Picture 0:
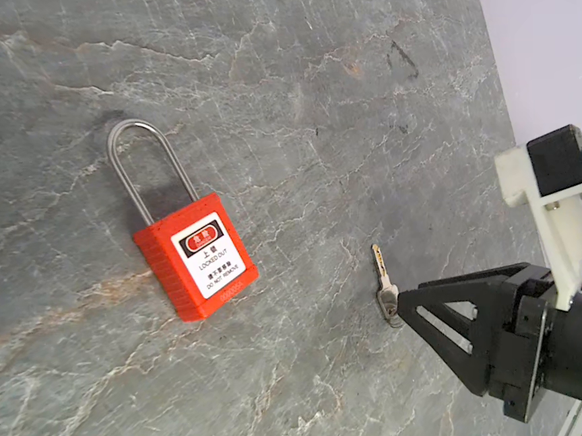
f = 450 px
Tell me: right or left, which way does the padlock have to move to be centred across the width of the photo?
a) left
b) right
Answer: b
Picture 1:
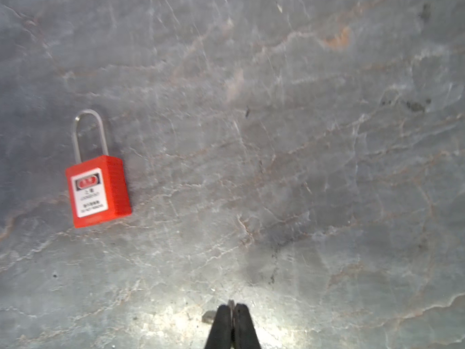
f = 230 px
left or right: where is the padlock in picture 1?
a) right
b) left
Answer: b
